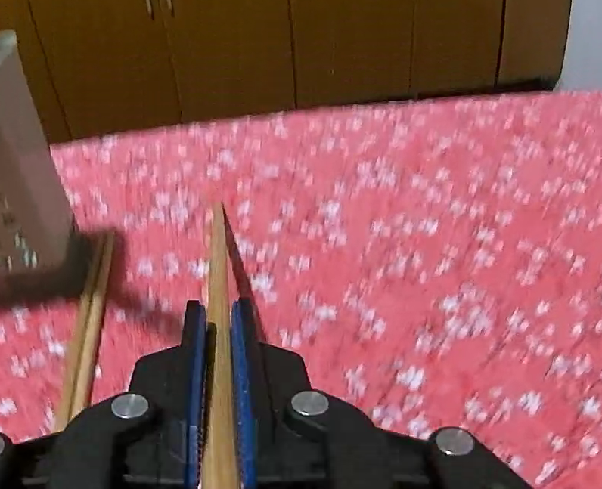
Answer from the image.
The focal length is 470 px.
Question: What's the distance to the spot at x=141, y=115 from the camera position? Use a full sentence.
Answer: The range from the camera to the spot at x=141, y=115 is 1393 mm.

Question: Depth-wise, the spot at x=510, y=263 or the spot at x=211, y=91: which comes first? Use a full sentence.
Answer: Comparing the spot at x=510, y=263 with the spot at x=211, y=91, the nearer to the camera is the spot at x=510, y=263.

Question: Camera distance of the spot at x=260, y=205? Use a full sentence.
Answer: Seen from the camera, the spot at x=260, y=205 lies at a depth of 311 mm.

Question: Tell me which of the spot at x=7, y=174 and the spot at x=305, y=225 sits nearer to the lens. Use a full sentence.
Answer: Comparing the spot at x=7, y=174 and the spot at x=305, y=225, the smaller distance from the camera belongs to the spot at x=7, y=174.

